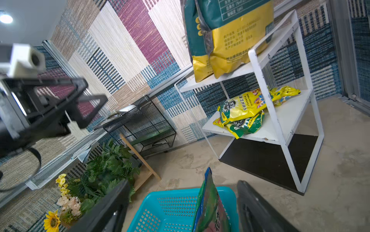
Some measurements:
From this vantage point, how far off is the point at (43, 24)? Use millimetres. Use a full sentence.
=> Along the camera's viewing axis, the point at (43, 24) is 662 millimetres out.
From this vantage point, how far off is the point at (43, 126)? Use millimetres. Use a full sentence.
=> Along the camera's viewing axis, the point at (43, 126) is 175 millimetres out.
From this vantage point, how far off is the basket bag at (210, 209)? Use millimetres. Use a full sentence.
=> Along the camera's viewing axis, the basket bag at (210, 209) is 222 millimetres out.
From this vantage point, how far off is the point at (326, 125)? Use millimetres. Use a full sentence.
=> Along the camera's viewing axis, the point at (326, 125) is 448 millimetres out.
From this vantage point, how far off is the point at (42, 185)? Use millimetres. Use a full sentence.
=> Along the camera's viewing axis, the point at (42, 185) is 523 millimetres out.
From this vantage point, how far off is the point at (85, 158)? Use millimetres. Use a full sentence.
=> Along the camera's viewing axis, the point at (85, 158) is 669 millimetres out.
